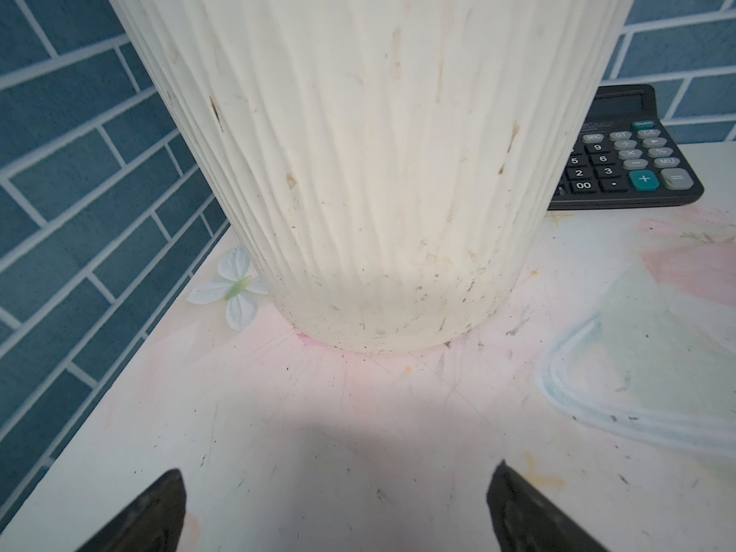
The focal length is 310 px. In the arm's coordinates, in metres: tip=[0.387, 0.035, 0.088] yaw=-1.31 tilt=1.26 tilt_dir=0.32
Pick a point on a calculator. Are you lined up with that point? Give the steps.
Calculator: pixel (627, 167)
Spot straight below the gripper: (358, 539)
Offset right in the picture ≈ 0.255 m
Offset up in the picture ≈ 0.239 m
Picture right, in the arm's axes = (cos(yaw), sin(yaw)) = (cos(-1.31), sin(-1.31)) = (0.258, -0.966)
Picture up, in the arm's axes = (-sin(yaw), cos(yaw)) = (0.966, 0.258)
Move = offset right × picture right + offset up × picture up = 0.255 × (0.258, -0.966) + 0.239 × (0.966, 0.258) = (0.297, -0.185) m
New position = tip + move = (0.387, 0.035) + (0.297, -0.185) = (0.684, -0.150) m
Distance to move = √(0.297² + (-0.185)²) = 0.350 m
Lined up (within 0.02 m)? 0.350 ≥ 0.02, so no
